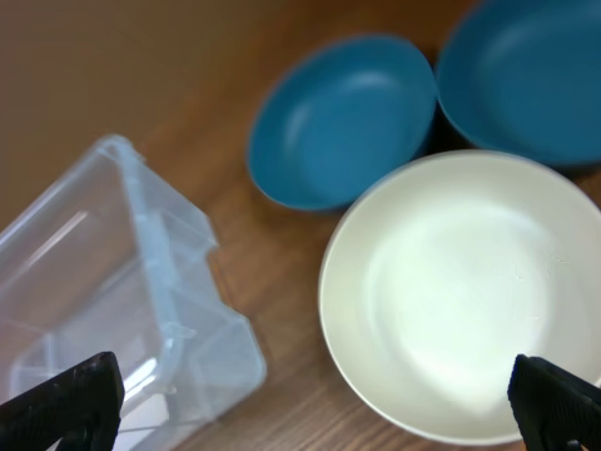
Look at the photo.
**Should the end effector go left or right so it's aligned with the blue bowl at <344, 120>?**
Hmm, right.

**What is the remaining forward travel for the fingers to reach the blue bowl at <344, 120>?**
Approx. 14.9 inches.

